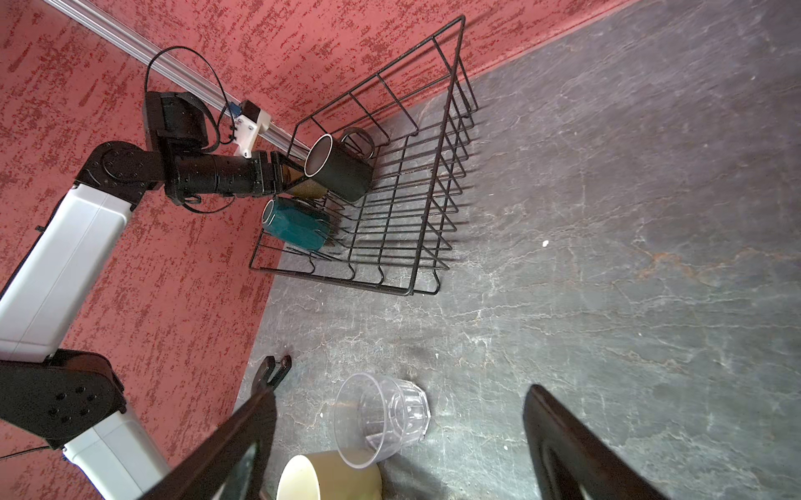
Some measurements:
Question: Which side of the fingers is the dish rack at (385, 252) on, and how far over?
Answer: From here, 2.2cm to the left.

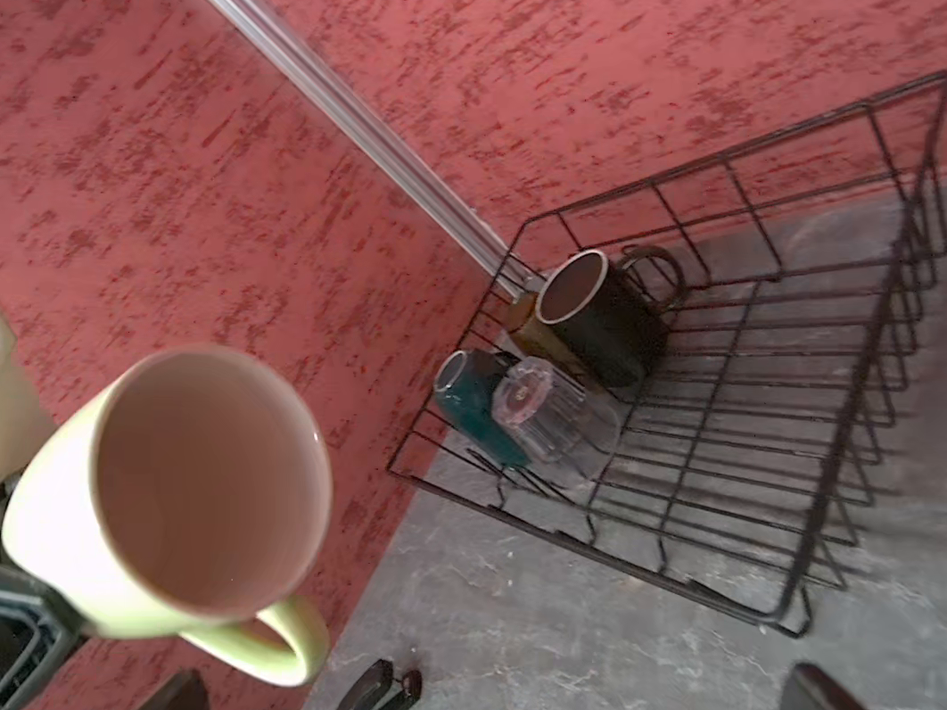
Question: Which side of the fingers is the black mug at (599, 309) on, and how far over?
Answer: From here, 9.4cm to the right.

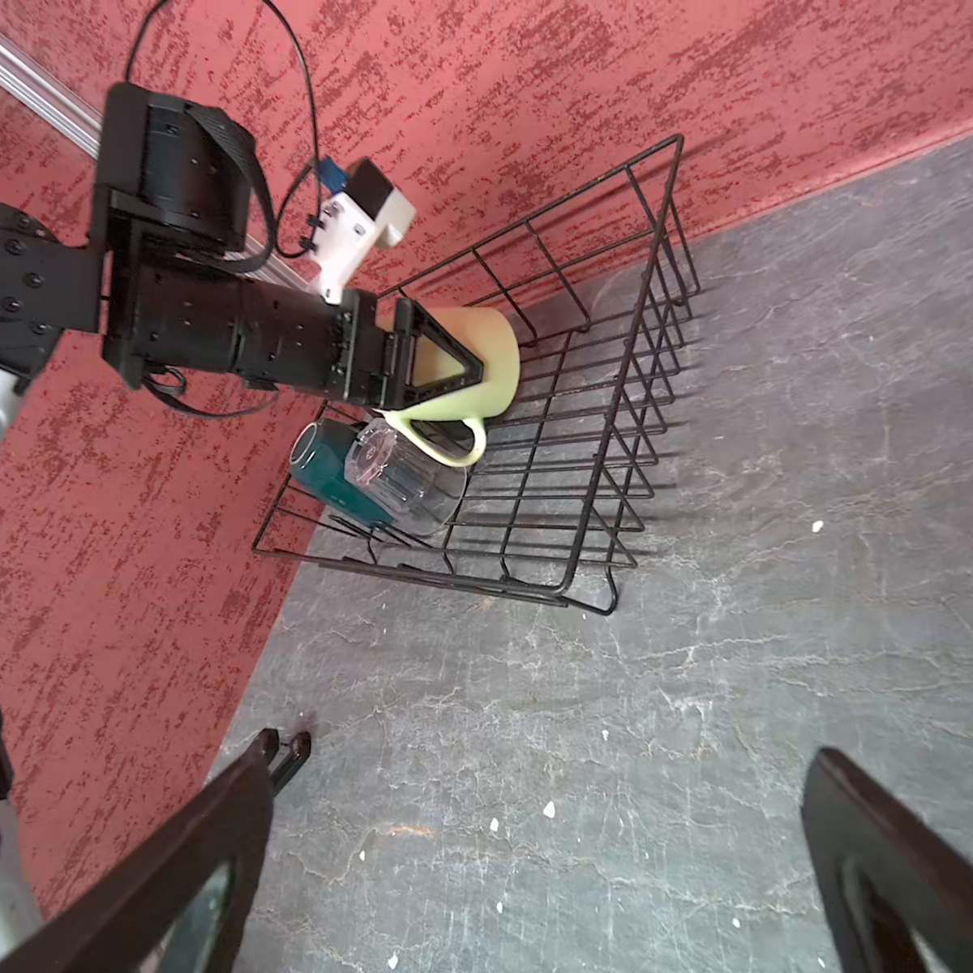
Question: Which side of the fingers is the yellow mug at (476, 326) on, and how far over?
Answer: From here, 4.3cm to the left.

